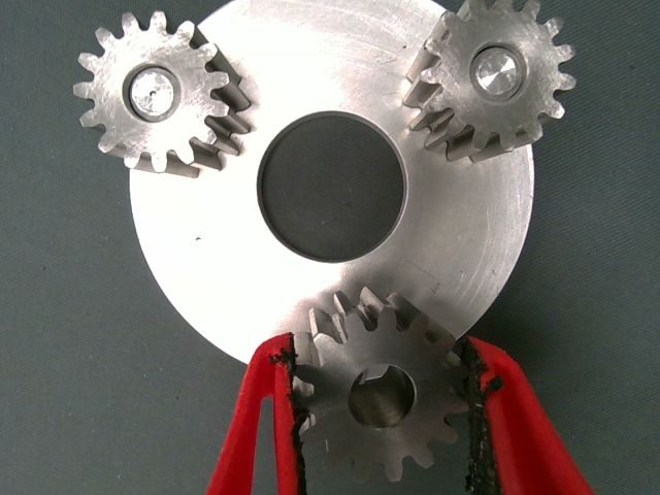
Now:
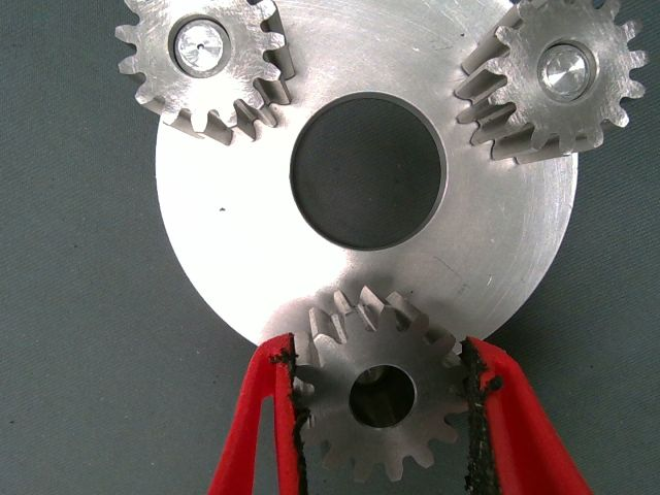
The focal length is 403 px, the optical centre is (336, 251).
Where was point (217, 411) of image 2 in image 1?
[180, 426]
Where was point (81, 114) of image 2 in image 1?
[49, 144]
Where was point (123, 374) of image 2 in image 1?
[90, 390]
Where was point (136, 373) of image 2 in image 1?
[103, 389]
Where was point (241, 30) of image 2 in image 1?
[188, 73]
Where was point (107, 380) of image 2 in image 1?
[75, 395]
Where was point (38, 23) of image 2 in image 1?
[8, 59]
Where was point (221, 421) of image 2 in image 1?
[184, 435]
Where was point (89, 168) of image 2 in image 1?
[56, 194]
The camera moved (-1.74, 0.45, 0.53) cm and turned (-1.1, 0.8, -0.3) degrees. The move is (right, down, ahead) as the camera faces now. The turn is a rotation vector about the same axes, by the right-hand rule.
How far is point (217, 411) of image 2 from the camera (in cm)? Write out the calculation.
Same point in image 1: (180, 426)
Lens distortion: small
Corrected for the turn = (180, 426) rotated by (1.1, -0.8, 0.3) degrees = (174, 417)
Parallax in x = 174 - 217 = -43 px
Pixels from centre = 174 - 336 = -162 px
Depth = (focal length * move right - pixels from centre * move ahead) / parallax = (403 * (-1.74) - (-162) * 0.53) / (-43) = (-701.22 - (-85.86)) / (-43) = -615.36 / (-43) = 14.3 cm
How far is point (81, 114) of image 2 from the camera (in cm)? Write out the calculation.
Same point in image 1: (49, 144)
Lens distortion: small
Corrected for the turn = (49, 144) rotated by (1.1, -0.8, 0.3) degrees = (39, 133)
Parallax in x = 39 - 81 = -42 px
Pixels from centre = 39 - 336 = -297 px
Depth = (focal length * move right - pixels from centre * move ahead) / parallax = (403 * (-1.74) - (-297) * 0.53) / (-42) = (-701.22 - (-157.41)) / (-42) = -543.81 / (-42) = 12.9 cm
